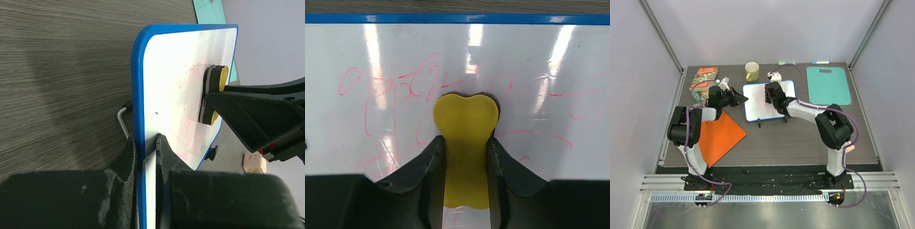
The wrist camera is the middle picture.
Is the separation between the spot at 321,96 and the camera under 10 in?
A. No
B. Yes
B
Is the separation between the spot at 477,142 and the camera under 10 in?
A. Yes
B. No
A
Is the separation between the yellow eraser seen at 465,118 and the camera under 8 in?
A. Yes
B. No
A
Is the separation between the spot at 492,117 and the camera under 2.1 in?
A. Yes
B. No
B
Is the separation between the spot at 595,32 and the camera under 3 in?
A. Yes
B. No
B
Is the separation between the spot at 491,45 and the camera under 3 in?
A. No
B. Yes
A
